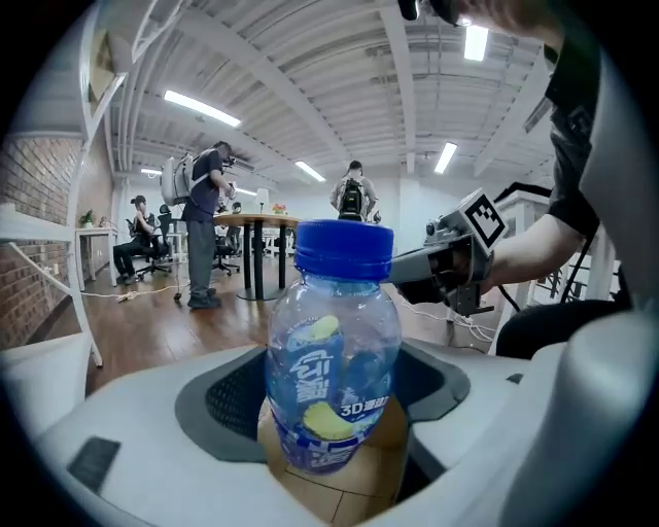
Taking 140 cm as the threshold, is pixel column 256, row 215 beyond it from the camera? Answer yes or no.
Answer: no
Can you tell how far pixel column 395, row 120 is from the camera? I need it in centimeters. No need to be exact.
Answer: 225 cm
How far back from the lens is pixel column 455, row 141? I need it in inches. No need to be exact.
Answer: 93 in
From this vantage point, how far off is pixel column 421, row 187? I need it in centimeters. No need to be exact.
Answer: 366 cm
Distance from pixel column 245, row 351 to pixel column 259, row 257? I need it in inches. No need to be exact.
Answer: 54 in
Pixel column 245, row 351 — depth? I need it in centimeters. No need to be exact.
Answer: 8 cm
